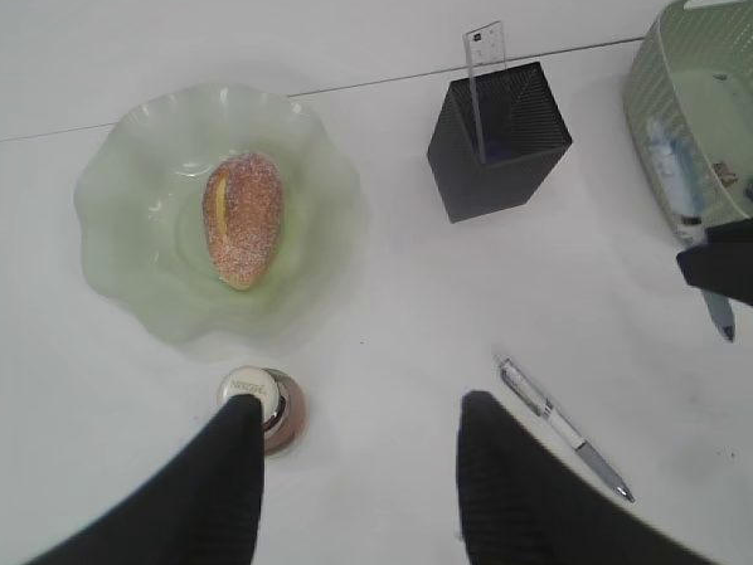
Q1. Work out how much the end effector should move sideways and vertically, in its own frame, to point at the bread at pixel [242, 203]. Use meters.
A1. Move the gripper 0.087 m to the left and 0.046 m down.

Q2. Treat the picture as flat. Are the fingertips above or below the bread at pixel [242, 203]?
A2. In the picture, the fingertips are below the bread at pixel [242, 203].

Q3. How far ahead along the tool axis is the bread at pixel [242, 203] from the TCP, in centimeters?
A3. 35.7 cm ahead.

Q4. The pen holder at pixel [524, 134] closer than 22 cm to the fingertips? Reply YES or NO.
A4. NO

